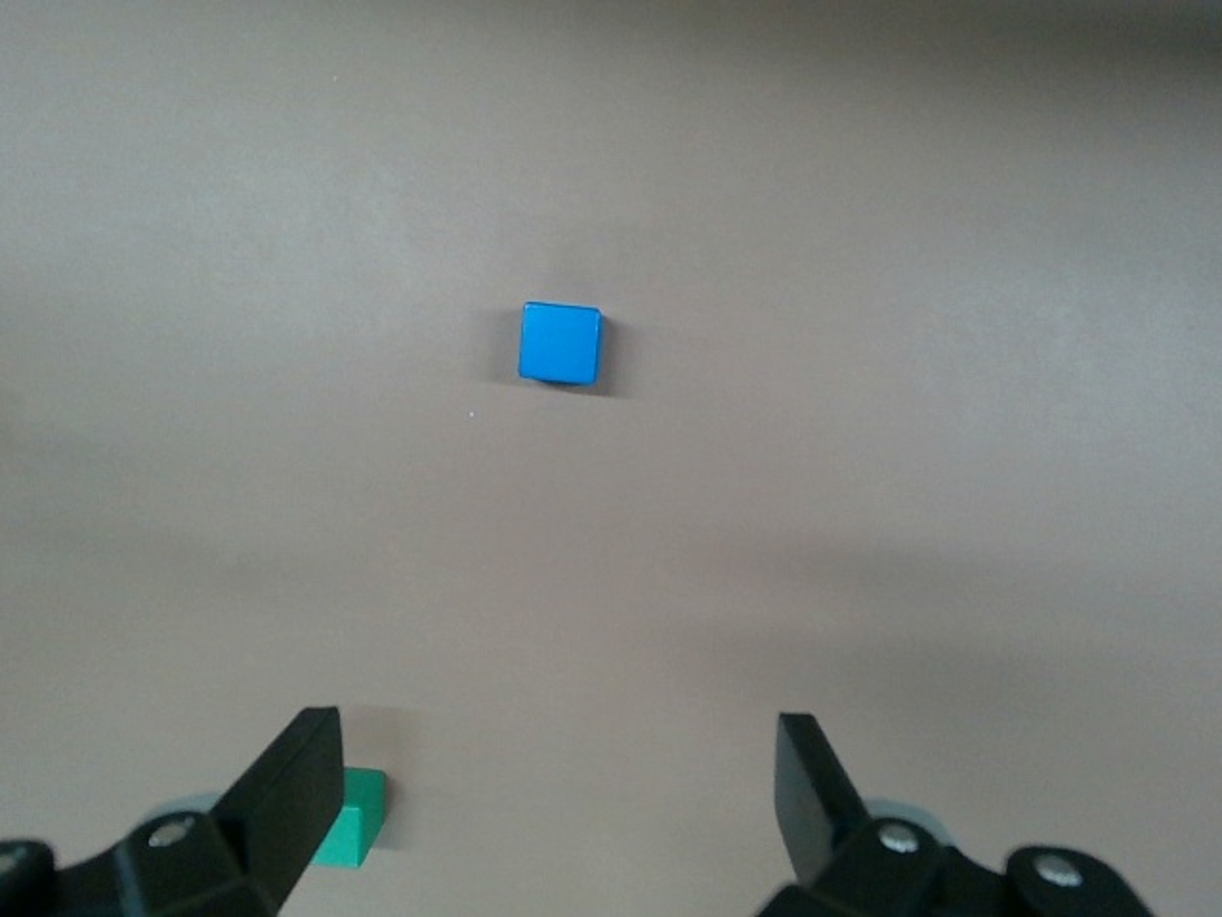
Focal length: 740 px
**If the wrist camera were aimed at the green cube at (346, 845), which way should it pan to aim at the blue block at (562, 335), right or left?**
right

**To set a cup at the far right of the pair in the image, next to which object should it go, the blue block at (562, 335) or the green cube at (346, 845)?**
the blue block

